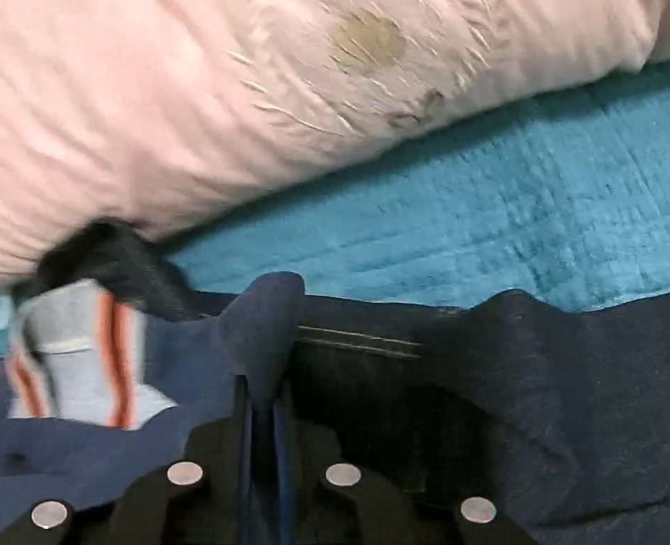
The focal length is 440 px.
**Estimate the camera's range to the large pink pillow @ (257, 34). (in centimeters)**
roughly 17.5 centimetres

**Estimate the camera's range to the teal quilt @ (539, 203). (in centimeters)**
roughly 21.5 centimetres

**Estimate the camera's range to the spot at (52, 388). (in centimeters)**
roughly 25.9 centimetres

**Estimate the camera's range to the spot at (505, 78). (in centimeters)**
roughly 18.7 centimetres

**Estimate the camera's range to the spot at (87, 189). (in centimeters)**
roughly 23.4 centimetres

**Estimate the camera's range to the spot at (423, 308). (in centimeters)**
roughly 21.3 centimetres

